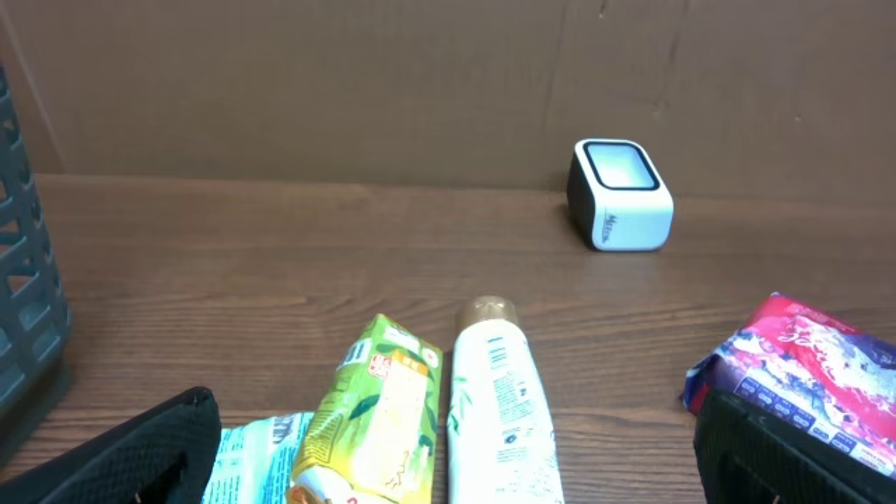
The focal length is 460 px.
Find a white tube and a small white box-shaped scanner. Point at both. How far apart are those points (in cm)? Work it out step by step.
White tube: pixel (501, 450), depth ~ 23.6 cm
Small white box-shaped scanner: pixel (618, 193), depth ~ 48.0 cm
Difference across the image ~ 22.3 cm
Depth difference = 48.0 - 23.6 = 24.4 cm
Total distance = sqrt(difference across the image**2 + depth difference**2) = sqrt(22.3**2 + 24.4**2) = 33.1 cm
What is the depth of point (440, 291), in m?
0.418
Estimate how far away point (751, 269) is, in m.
0.484
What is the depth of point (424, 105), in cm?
58.1
